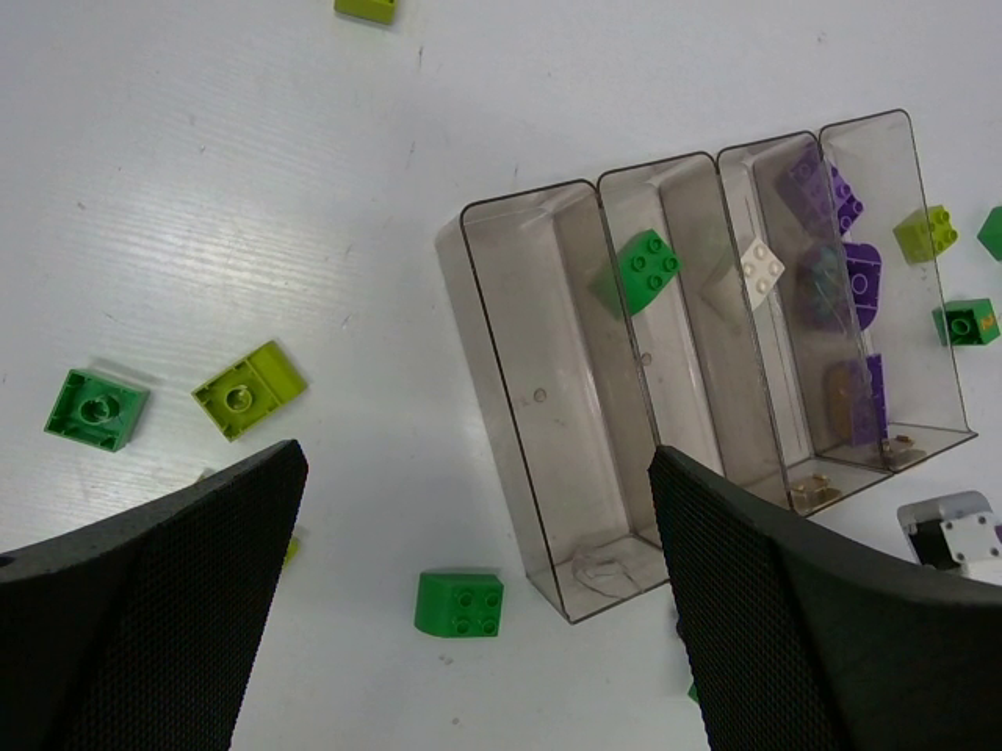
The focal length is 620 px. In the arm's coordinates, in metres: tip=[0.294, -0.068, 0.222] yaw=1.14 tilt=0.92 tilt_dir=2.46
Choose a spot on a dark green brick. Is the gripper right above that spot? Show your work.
Dark green brick: at (462, 603)
Where the gripper would land: (374, 409)
Error right in the image: about 0.049 m
Error up in the image: about -0.111 m
Image right, in the arm's axes = (cos(yaw), sin(yaw)) = (cos(1.14), sin(1.14)) = (0.418, 0.909)
Image up, in the arm's axes = (-sin(yaw), cos(yaw)) = (-0.909, 0.418)
Move = error right * image right + error up * image up = 0.049 * (0.418, 0.909) + (-0.111) * (-0.909, 0.418) = (0.121, -0.002) m
New position = tip + move = (0.294, -0.068) + (0.121, -0.002) = (0.415, -0.070) m
Length of the move = sqrt(0.121^2 + (-0.002)^2) = 0.121 m
Lined up (within 0.02 m)? 0.121 >= 0.02, so no
